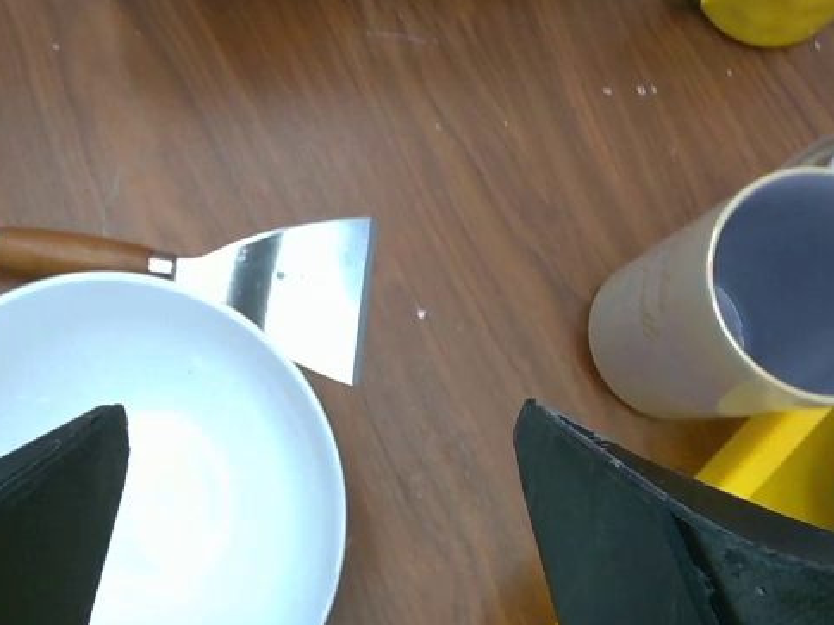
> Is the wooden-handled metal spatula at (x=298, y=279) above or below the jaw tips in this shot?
Above
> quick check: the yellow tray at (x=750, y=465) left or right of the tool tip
Right
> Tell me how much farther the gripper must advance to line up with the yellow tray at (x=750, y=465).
About 0.055 metres
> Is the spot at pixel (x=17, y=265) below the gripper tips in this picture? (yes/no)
No
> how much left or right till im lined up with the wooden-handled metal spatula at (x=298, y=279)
Left 0.013 metres
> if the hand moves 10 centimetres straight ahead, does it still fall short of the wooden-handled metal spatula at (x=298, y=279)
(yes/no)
Yes
